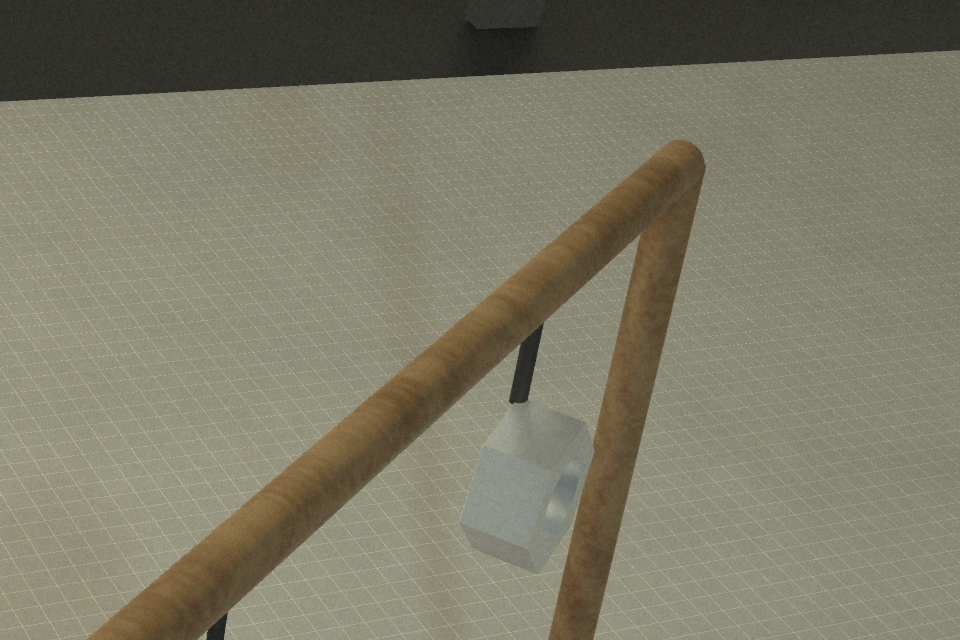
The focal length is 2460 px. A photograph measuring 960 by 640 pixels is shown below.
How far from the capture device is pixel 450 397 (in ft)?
1.28

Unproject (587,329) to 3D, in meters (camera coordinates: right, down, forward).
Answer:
(0.040, 0.004, 0.907)

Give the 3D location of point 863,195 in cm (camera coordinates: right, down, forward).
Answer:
(16.5, -5.4, 106.0)

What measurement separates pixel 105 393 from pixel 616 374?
335mm

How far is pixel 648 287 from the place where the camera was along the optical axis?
49.8cm

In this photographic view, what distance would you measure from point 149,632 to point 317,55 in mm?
2749

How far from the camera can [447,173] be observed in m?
1.01

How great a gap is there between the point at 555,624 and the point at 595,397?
0.33 m

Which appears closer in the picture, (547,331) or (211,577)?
(211,577)

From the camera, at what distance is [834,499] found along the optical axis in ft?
2.72

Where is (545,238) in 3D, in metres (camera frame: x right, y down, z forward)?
(0.026, -0.032, 0.968)

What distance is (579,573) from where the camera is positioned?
532 millimetres

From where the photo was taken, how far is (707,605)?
2.494ft

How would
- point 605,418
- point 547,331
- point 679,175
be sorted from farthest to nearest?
point 547,331, point 605,418, point 679,175

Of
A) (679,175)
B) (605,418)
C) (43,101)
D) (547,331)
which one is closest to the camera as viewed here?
(679,175)

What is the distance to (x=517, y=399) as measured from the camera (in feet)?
1.45

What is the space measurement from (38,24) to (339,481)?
8.822 feet

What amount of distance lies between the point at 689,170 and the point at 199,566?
0.593 feet

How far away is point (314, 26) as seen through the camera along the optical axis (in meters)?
3.12

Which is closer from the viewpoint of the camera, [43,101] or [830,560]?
[830,560]

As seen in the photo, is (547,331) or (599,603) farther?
(547,331)

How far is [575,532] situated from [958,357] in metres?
0.44

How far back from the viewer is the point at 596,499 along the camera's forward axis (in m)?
0.52
